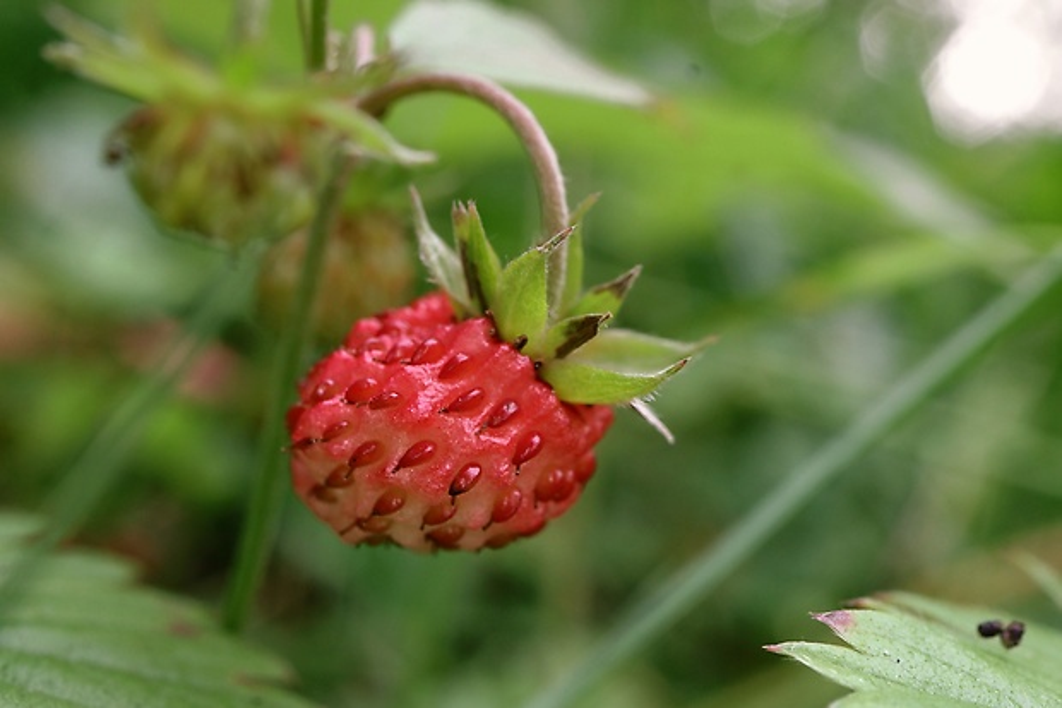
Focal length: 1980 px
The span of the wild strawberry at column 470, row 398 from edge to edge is 0.012 meters.
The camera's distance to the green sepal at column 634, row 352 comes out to 0.077 meters.
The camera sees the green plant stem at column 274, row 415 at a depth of 0.084 meters.
